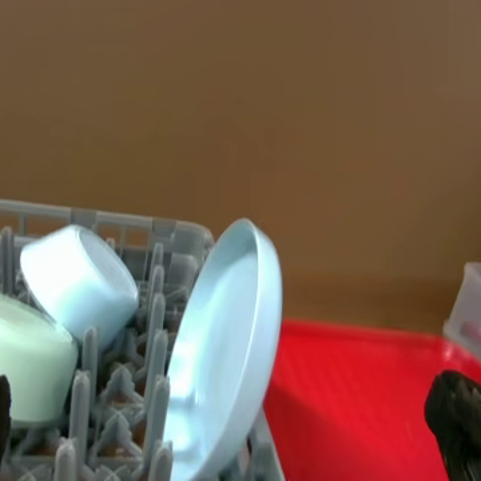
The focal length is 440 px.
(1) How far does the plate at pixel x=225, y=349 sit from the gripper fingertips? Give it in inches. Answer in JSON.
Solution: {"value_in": 9.8}
